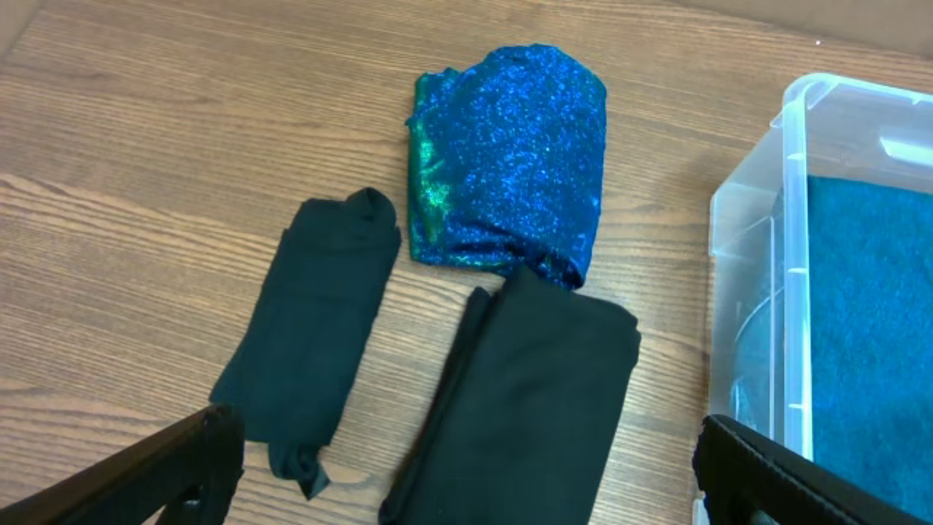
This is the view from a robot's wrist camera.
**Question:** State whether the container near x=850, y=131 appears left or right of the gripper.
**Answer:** The container near x=850, y=131? right.

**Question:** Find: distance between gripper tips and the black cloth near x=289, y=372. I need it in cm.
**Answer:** 29.3cm from the fingertips.

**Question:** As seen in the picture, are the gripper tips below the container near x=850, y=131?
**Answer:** Yes.

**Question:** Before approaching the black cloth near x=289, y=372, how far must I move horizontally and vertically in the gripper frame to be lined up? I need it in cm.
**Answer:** Move the gripper 13.3cm to the left and 15.6cm down.

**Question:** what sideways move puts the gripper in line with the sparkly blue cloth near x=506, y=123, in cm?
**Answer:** Probably 3.1cm to the right.

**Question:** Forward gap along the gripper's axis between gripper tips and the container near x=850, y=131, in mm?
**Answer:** Close to 290mm.

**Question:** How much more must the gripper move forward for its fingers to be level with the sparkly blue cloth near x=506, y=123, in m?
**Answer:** Roughly 0.317m.

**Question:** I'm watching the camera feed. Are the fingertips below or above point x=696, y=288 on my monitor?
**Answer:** The fingertips appear below point x=696, y=288 in the picture.

